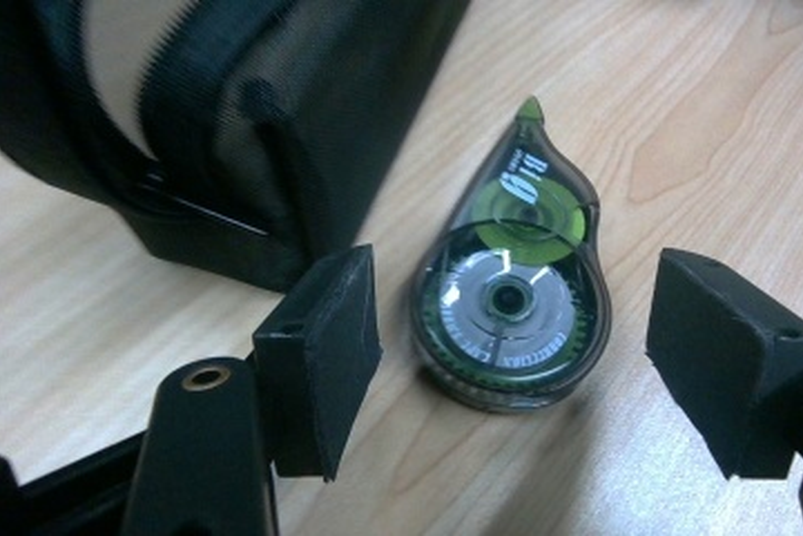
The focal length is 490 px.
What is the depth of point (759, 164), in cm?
16.8
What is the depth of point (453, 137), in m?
0.17
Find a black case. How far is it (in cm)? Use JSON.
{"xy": [284, 83], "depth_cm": 8.7}
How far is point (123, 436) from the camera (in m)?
0.11
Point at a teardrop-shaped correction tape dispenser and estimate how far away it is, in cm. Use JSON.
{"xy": [511, 309], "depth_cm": 11.8}
